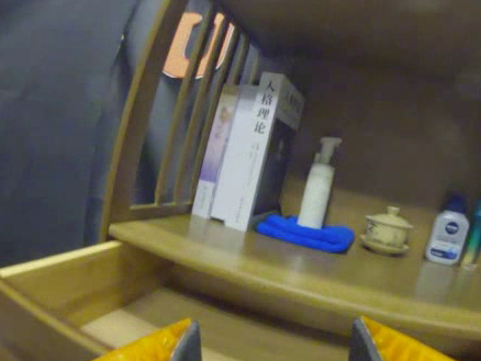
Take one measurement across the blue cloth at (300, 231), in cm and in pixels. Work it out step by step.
True size: about 14.5 cm
Opposite edges: (258, 222), (351, 243)
Size in the image = sqrt((351 - 258)^2 + (243 - 222)^2) = 95 px
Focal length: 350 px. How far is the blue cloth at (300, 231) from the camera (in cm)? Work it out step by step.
Depth = focal length * true size / size in the image = 350 * 14.5 / 95 = 53.4 cm
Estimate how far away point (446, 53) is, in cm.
47.1
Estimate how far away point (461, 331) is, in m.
0.269
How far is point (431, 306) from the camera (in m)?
0.327
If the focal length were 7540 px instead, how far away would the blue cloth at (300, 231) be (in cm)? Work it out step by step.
Depth = focal length * true size / size in the image = 7540 * 14.5 / 95 = 1150.8 cm
